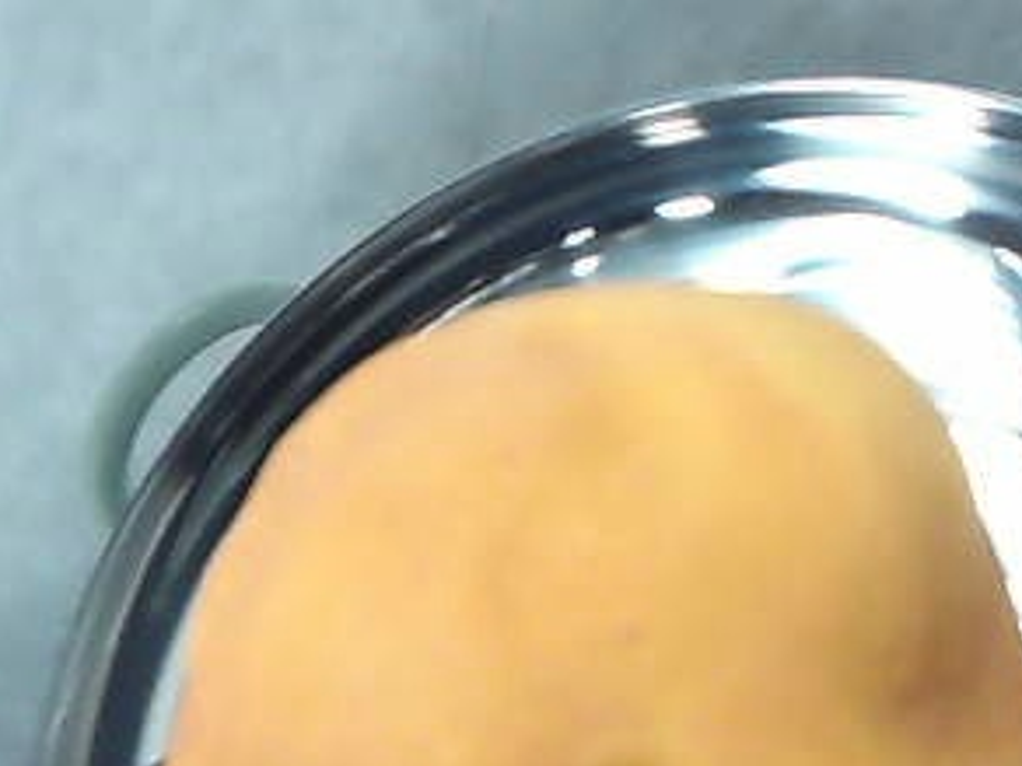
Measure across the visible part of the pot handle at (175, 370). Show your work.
Physical size ≈ 7.5 cm
Edges: (96, 473), (242, 285)
Size in the image = √((242 − 96)² + (473 − 285)²) = 238 px
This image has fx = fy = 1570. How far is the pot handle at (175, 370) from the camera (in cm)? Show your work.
Depth = focal length × physical size ÷ size in the image = 1570 × 7.5 ÷ 238 = 49.5 cm
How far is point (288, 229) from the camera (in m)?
0.512
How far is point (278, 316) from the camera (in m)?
0.300
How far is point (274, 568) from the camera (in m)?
0.091
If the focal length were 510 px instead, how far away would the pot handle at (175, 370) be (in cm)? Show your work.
Depth = focal length × physical size ÷ size in the image = 510 × 7.5 ÷ 238 = 16.1 cm
